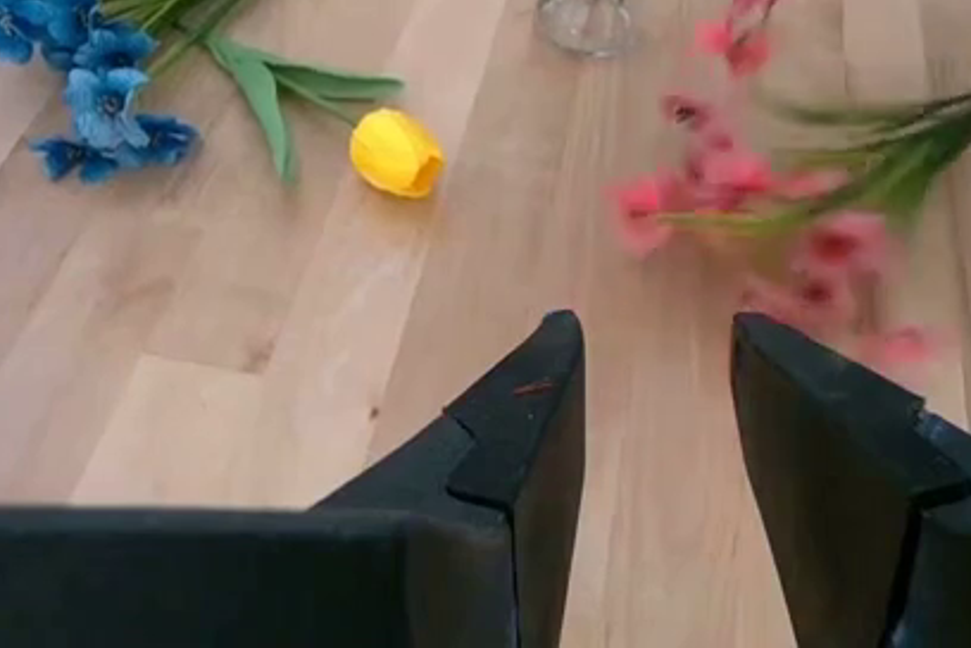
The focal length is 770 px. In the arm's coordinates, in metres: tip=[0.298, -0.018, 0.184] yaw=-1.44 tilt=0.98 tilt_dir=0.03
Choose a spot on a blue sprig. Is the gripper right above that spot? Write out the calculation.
Blue sprig: at (58, 29)
Going straight down, the gripper lands at: (537, 606)
Gap right in the image ~ -0.219 m
Gap up in the image ~ 0.213 m
Image right, in the arm's axes = (cos(yaw), sin(yaw)) = (cos(-1.44), sin(-1.44)) = (0.130, -0.991)
Image up, in the arm's axes = (-sin(yaw), cos(yaw)) = (0.991, 0.130)
Move = gap right * image right + gap up * image up = -0.219 * (0.130, -0.991) + 0.213 * (0.991, 0.130) = (0.183, 0.245) m
New position = tip + move = (0.298, -0.018) + (0.183, 0.245) = (0.481, 0.227) m
Distance to move = sqrt(0.183**2 + 0.245**2) = 0.306 m
Lined up (within 0.02 m)? 0.306 >= 0.02, so no
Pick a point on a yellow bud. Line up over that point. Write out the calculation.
Yellow bud: at (393, 151)
Going straight down, the gripper lands at: (537, 606)
Gap right in the image ~ -0.069 m
Gap up in the image ~ 0.165 m
Image right, in the arm's axes = (cos(yaw), sin(yaw)) = (cos(-1.44), sin(-1.44)) = (0.130, -0.991)
Image up, in the arm's axes = (-sin(yaw), cos(yaw)) = (0.991, 0.130)
Move = gap right * image right + gap up * image up = -0.069 * (0.130, -0.991) + 0.165 * (0.991, 0.130) = (0.155, 0.090) m
New position = tip + move = (0.298, -0.018) + (0.155, 0.090) = (0.453, 0.072) m
Distance to move = sqrt(0.155**2 + 0.090**2) = 0.179 m
Lined up before moving (within 0.02 m)? 0.179 >= 0.02, so no
